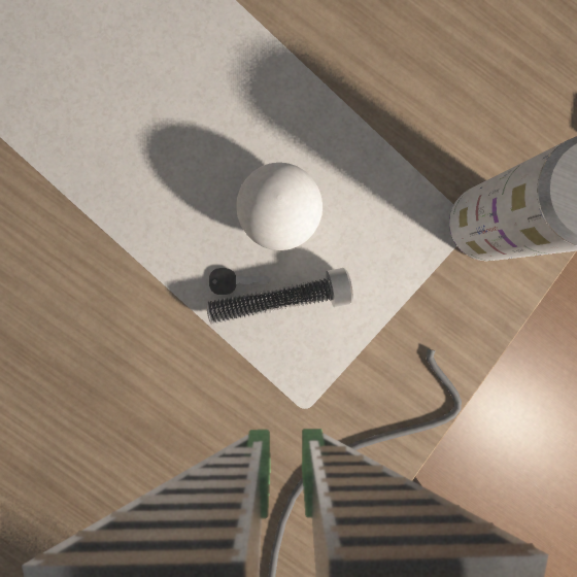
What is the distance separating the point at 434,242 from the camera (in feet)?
1.110

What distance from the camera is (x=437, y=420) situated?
33.4cm

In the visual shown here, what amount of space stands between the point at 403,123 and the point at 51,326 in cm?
35.1

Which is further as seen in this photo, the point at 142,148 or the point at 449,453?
the point at 449,453

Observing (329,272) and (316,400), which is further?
(316,400)

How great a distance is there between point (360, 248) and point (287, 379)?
0.427ft

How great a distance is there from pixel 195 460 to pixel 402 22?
42.1 cm

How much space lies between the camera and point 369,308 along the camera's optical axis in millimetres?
337

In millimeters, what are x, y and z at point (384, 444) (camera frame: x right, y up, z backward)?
(85, -137, -339)

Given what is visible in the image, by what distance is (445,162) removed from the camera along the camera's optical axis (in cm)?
33.8

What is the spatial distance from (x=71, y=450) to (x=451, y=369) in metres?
0.337

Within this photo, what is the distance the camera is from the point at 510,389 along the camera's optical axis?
100.1 cm

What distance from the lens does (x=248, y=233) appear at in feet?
0.951

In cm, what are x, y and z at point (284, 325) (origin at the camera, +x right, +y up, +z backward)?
(-0.3, -3.2, -33.5)

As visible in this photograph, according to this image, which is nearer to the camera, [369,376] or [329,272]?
[329,272]

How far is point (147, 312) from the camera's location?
1.087ft

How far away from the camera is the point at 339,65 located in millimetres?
335
